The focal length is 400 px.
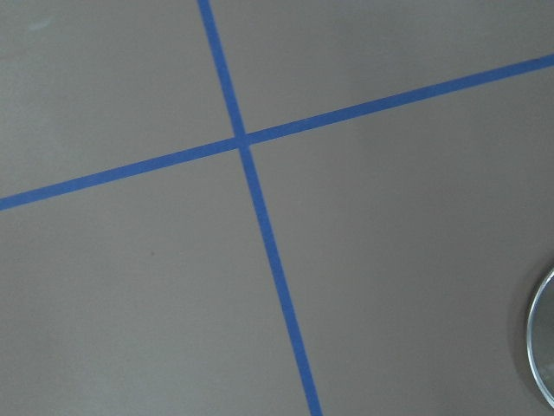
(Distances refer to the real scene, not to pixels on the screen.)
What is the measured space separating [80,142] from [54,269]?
0.11 m

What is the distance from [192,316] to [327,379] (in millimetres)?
129

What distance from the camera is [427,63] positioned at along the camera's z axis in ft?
1.15

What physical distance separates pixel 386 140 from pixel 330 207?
7.6cm

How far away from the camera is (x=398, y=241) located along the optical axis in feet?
1.15

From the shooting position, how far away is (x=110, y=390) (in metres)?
0.35

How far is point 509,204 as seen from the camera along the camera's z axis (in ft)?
1.15

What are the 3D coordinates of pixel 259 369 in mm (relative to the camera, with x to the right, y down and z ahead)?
(-15, 138, 348)

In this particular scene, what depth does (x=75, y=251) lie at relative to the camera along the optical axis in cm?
34.7

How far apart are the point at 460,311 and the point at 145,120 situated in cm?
31.9

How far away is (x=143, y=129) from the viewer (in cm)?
34.7

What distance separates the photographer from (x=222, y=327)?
348 millimetres

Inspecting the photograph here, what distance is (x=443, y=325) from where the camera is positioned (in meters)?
0.35

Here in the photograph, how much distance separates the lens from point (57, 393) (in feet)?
1.14

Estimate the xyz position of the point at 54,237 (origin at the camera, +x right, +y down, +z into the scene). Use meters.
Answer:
(-0.192, 0.024, 0.346)

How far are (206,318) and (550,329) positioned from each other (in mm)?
295

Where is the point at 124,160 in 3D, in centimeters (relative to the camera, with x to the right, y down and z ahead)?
(-13.2, -4.2, 34.7)

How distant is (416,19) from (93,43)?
281 millimetres
